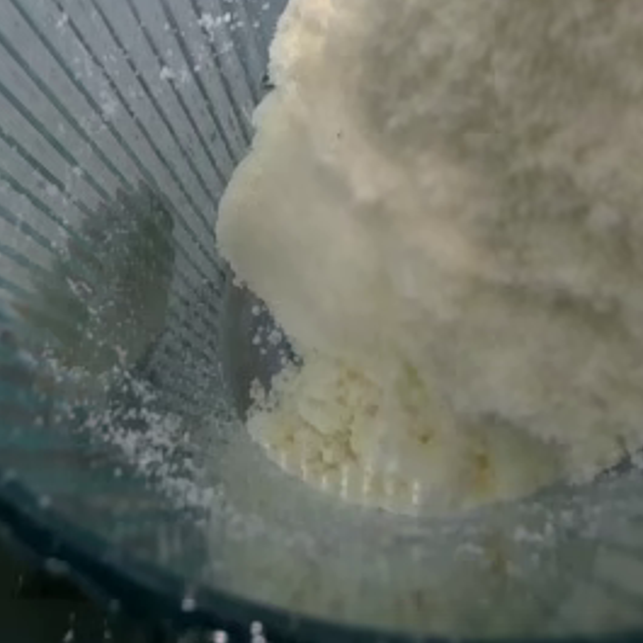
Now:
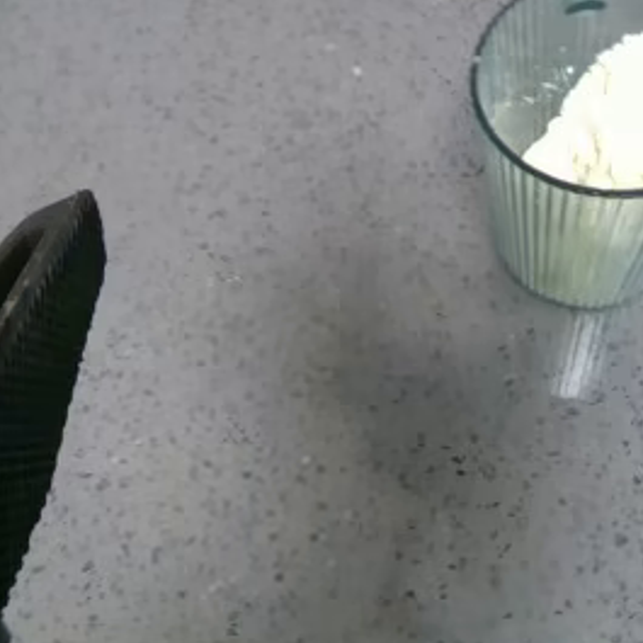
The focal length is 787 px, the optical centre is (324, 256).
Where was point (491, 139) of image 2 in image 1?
moved
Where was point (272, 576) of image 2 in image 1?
out of view
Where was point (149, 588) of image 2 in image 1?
out of view
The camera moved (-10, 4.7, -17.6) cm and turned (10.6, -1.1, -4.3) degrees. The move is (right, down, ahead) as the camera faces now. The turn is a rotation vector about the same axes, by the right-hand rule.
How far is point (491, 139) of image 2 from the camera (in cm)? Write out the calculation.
Match in image 1: it moved, so can't triangulate
Depth ~ 24.4 cm
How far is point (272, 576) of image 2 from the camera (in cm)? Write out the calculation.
Match in image 1: out of view, so can't triangulate
Depth ~ 29.4 cm
